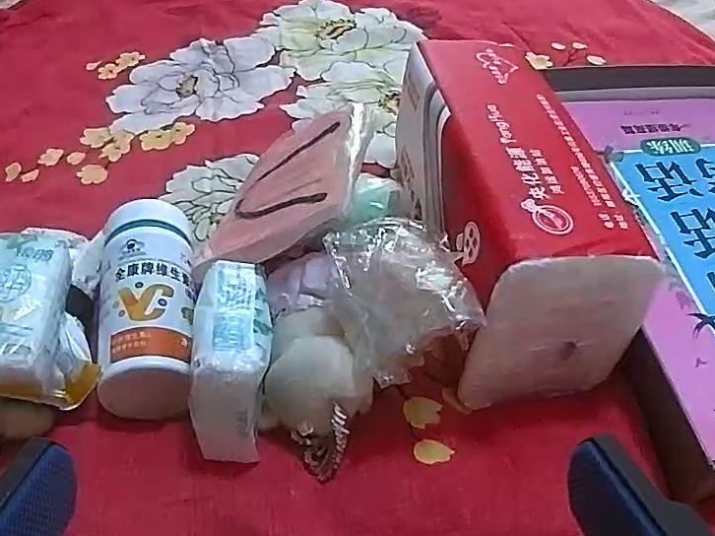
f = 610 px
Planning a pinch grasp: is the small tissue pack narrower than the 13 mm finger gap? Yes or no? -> No
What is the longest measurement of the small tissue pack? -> Roughly 86 mm.
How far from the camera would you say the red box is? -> Looks like 233 mm.
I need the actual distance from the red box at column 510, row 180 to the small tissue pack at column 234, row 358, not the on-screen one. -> 127 mm
